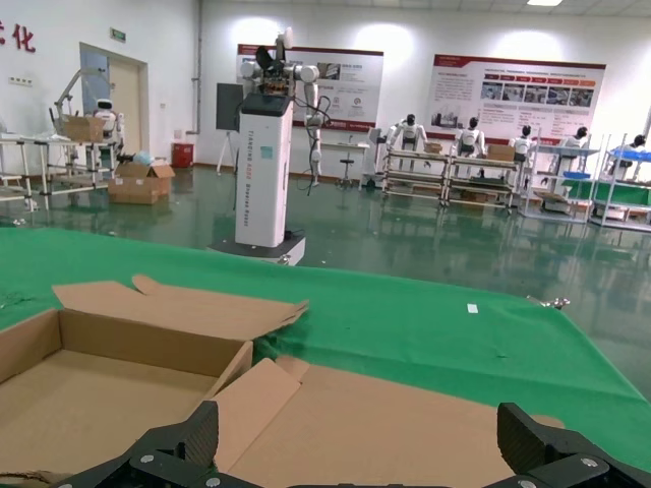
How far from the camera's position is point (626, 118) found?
5.87m

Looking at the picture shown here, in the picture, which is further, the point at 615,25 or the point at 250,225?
the point at 615,25

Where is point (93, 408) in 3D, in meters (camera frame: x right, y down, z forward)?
(-0.233, 0.161, 0.391)

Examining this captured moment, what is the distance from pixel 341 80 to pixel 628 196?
4425mm

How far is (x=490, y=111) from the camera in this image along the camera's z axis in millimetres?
6231

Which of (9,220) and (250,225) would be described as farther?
(9,220)

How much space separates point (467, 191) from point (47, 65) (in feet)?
19.27

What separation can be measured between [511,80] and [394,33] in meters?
1.95

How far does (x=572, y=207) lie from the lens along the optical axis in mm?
5691

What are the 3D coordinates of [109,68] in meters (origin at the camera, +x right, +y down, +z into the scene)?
(-3.115, -2.539, 5.626)

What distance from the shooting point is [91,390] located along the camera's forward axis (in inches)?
16.44

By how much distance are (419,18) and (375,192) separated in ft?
9.00

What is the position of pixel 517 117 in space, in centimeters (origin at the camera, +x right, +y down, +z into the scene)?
(295.4, -201.3, 616.7)

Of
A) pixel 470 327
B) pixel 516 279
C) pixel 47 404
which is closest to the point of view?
pixel 47 404

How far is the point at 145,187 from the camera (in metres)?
4.82

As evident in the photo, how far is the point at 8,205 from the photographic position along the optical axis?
4203mm

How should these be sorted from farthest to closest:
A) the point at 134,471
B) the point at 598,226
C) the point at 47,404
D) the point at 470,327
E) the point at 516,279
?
the point at 598,226
the point at 516,279
the point at 470,327
the point at 47,404
the point at 134,471

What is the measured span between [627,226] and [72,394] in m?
6.55

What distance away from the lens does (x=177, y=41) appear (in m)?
6.48

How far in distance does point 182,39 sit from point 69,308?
7.34 m

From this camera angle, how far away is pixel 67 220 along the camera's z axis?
3.91 m

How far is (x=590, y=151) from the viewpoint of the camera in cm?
549.2

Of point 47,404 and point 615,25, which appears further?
point 615,25
